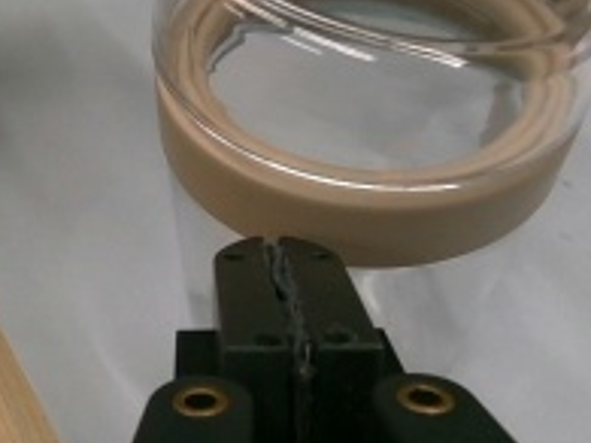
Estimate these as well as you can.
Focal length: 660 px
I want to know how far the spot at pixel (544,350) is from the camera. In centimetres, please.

The distance between the camera and the spot at pixel (544,350) comes out to 19.5 cm.

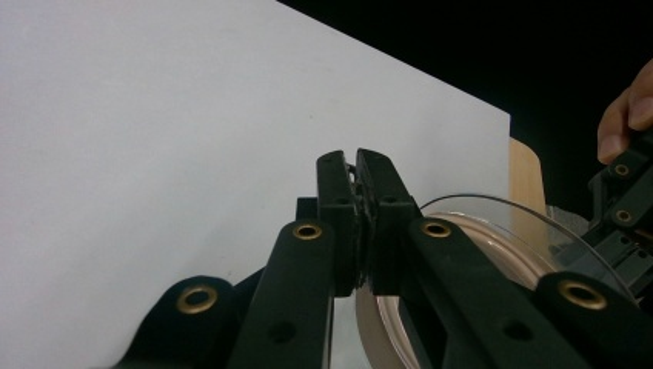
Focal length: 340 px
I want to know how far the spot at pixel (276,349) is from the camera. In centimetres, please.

The distance between the camera and the spot at pixel (276,349) comes out to 4.8 cm.

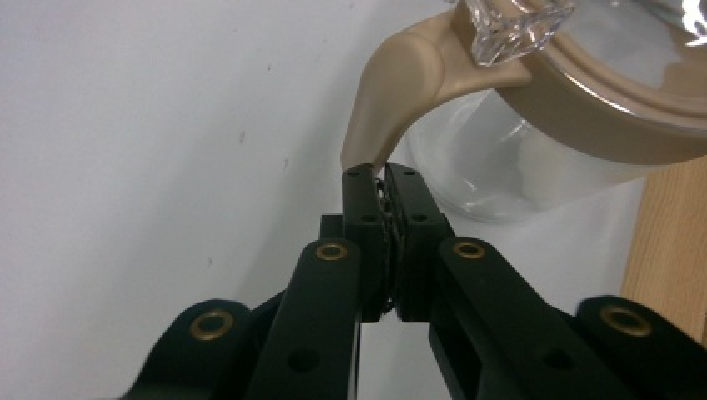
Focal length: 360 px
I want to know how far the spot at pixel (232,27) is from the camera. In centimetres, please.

The distance between the camera and the spot at pixel (232,27) comes out to 17.2 cm.

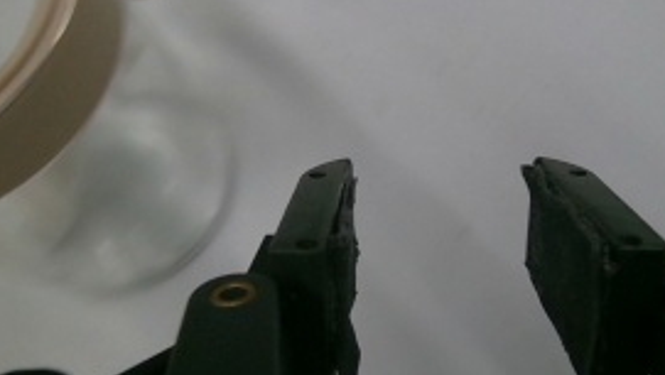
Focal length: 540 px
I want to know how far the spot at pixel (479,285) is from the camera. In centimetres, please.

The distance between the camera and the spot at pixel (479,285) comes out to 16.8 cm.

